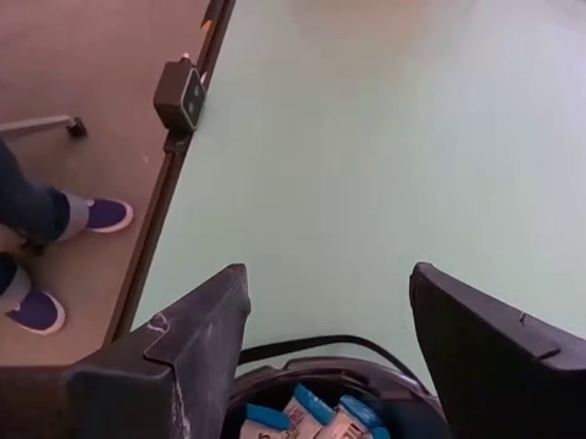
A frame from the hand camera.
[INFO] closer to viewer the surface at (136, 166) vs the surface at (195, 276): the surface at (195, 276)
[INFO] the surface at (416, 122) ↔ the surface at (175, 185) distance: 0.243 meters
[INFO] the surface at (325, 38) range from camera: 0.428 meters
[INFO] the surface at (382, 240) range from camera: 0.352 meters
